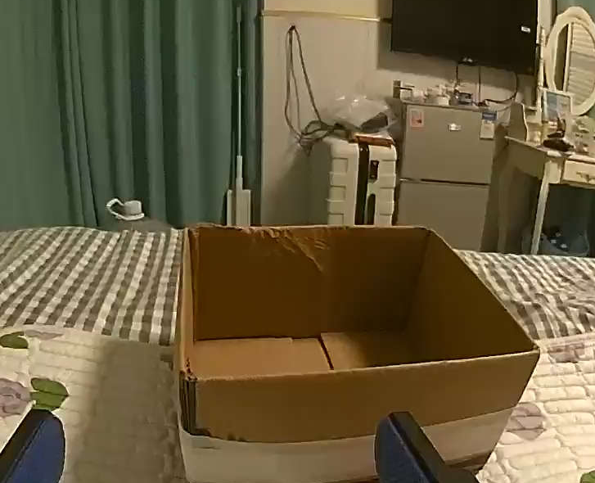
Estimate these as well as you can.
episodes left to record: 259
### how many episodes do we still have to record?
259 episodes

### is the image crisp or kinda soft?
It's fairly soft and grainy, with fine detail smeared.

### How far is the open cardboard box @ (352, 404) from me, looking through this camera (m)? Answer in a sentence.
I'd estimate 0.25 metres.

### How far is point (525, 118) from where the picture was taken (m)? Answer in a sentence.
It's about 2.06 metres away.

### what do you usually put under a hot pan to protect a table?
A trivet

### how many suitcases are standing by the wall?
There is one suitcase by the wall.

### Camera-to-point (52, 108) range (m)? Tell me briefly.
Around 2.01 metres.

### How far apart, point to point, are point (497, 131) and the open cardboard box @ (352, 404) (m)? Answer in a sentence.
It's about 2.24 metres.

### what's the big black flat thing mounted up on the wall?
It's a wall-mounted TV.

